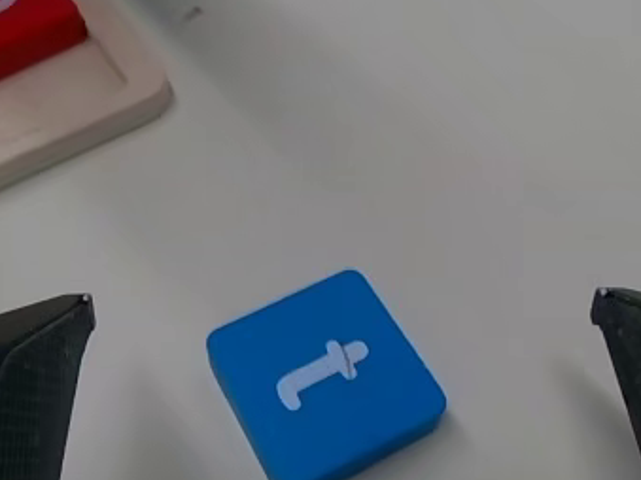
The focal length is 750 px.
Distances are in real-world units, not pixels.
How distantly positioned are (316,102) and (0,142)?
0.07m

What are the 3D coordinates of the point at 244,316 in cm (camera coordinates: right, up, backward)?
(-1.3, -1.4, -13.1)

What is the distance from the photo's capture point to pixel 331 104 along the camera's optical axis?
7.02 inches

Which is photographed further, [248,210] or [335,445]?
[248,210]

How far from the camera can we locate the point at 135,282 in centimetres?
14.9

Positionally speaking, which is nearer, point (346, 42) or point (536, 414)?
point (536, 414)

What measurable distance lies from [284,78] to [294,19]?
0.84 inches

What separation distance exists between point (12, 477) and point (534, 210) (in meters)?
0.12

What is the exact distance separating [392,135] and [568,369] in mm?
65

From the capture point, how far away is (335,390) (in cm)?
12.5

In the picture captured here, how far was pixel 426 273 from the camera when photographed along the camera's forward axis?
15.3 cm

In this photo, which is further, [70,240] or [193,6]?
[193,6]

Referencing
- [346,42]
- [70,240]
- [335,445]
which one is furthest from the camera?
[346,42]

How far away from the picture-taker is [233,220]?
0.16 metres

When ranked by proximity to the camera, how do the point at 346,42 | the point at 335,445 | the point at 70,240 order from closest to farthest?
the point at 335,445 < the point at 70,240 < the point at 346,42

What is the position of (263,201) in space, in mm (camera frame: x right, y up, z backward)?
(-12, 8, -162)

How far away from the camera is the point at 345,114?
0.18m

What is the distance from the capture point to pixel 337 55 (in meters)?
0.19

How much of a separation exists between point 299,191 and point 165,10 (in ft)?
0.23

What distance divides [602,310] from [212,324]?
7.1cm

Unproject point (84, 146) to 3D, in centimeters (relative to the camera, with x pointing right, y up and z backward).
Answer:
(-5.3, 2.1, -16.6)

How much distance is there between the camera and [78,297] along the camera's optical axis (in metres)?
0.10

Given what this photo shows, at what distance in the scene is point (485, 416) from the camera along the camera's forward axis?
137 millimetres
